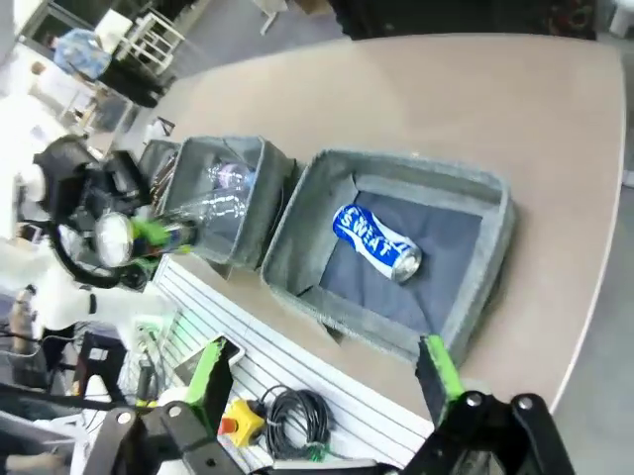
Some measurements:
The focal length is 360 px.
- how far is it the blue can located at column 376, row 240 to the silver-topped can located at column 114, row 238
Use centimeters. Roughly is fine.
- 30 cm
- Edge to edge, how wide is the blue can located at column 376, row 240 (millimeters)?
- 49 mm
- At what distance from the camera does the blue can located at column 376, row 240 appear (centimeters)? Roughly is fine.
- 44 cm
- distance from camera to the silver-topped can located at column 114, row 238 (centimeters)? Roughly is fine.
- 31 cm
